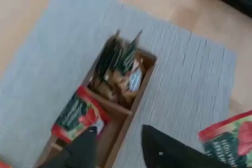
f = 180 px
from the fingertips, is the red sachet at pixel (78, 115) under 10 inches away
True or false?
True.
